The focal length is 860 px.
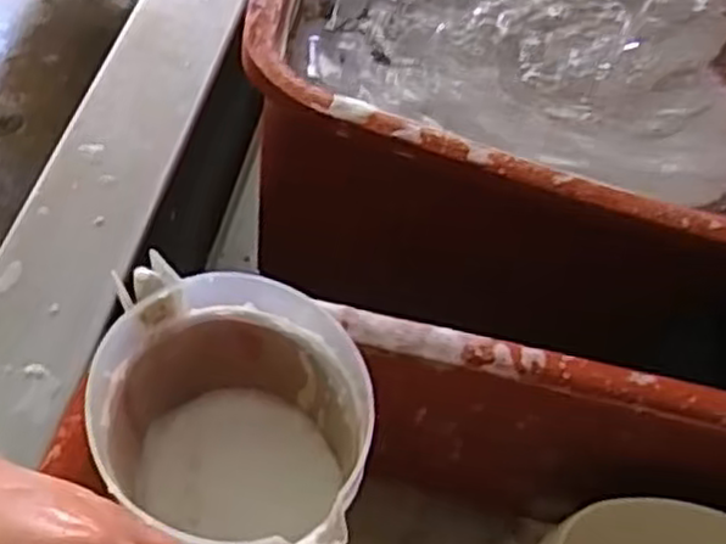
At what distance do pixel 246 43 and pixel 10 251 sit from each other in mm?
239

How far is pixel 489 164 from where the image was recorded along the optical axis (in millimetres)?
554

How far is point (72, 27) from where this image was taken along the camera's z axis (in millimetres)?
1745

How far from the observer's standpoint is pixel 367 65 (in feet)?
2.112

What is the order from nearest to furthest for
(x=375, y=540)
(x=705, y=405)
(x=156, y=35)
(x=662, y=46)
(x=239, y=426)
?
(x=705, y=405)
(x=239, y=426)
(x=375, y=540)
(x=662, y=46)
(x=156, y=35)

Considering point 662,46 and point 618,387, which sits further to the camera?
point 662,46

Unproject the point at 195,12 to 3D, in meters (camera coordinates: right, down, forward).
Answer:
(-0.156, -0.243, 0.779)

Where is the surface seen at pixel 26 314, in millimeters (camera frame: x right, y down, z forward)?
(-239, 31, 593)

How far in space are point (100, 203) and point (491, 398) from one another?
0.330 metres

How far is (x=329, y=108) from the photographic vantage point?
0.546 meters

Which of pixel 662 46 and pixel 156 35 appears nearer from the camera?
pixel 662 46

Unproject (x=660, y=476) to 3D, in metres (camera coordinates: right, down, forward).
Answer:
(0.167, 0.115, 0.535)

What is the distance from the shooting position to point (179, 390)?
536mm

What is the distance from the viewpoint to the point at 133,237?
25.56 inches

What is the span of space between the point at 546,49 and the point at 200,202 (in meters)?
0.320

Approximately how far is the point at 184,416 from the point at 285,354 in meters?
0.079

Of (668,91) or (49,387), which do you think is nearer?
(49,387)

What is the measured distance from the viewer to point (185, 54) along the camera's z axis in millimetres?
747

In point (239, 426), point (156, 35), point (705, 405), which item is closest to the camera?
point (705, 405)

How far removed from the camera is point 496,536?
61.2cm

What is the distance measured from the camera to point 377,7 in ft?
2.230

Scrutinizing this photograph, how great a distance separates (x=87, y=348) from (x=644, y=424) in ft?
1.154

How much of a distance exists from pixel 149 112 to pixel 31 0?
1324mm
